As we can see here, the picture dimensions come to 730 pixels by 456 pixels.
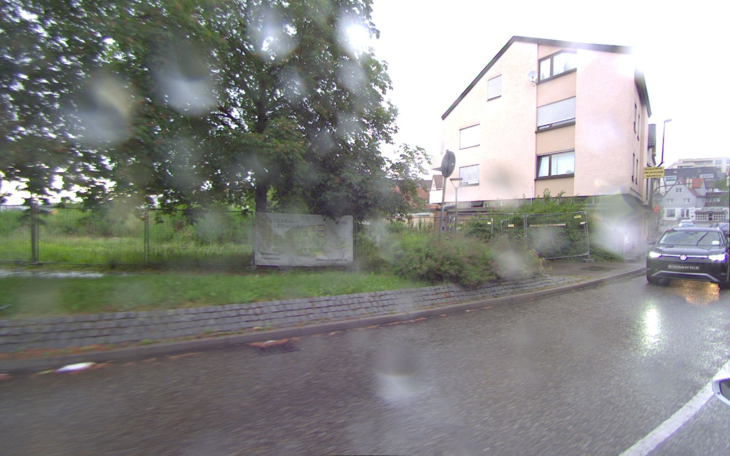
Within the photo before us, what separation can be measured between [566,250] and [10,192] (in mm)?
18017

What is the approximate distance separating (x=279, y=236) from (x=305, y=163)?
307cm

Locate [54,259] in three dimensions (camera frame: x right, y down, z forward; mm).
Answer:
(-10584, 940, 12626)

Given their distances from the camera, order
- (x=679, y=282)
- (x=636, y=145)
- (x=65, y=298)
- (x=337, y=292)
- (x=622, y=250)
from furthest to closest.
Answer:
1. (x=636, y=145)
2. (x=622, y=250)
3. (x=679, y=282)
4. (x=337, y=292)
5. (x=65, y=298)

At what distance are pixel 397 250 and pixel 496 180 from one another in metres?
17.8

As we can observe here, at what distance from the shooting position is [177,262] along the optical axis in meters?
12.5

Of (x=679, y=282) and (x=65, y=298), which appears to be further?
(x=679, y=282)

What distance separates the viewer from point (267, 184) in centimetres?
1184

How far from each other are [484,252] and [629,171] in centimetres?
1812

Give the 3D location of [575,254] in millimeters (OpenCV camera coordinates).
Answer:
(9269, 1002, 16708)

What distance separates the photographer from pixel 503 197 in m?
24.3

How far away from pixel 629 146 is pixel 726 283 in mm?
13074

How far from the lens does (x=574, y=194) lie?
2018cm

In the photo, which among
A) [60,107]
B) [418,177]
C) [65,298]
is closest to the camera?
[65,298]

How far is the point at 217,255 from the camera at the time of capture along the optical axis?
14908 mm

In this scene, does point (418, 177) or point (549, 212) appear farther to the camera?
point (549, 212)

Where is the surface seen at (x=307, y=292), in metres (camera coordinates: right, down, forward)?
(-1.01, 0.99, 6.31)

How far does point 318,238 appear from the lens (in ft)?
42.9

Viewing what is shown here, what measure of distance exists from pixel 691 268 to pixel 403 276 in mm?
8543

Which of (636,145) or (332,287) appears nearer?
(332,287)

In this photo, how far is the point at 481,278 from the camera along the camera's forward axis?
8.17m

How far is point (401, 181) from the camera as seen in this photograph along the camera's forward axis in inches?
620

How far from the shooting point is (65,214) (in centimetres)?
2728
